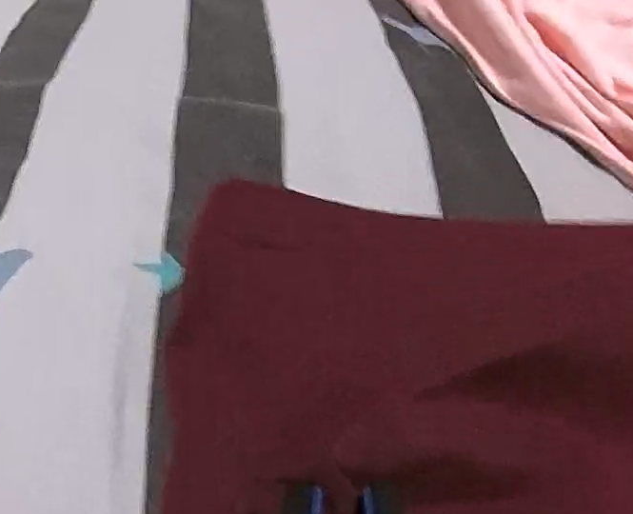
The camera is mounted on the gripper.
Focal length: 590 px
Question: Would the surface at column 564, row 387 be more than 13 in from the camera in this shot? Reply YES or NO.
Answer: NO

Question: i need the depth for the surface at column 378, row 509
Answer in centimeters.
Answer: About 9.8 cm

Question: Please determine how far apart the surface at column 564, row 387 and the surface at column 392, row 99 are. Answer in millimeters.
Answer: About 152 mm

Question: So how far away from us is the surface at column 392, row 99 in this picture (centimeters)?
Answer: About 25.1 cm

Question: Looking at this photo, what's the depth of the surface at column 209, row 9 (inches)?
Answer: About 11.6 in

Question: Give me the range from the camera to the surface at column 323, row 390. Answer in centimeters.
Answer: About 13.5 cm

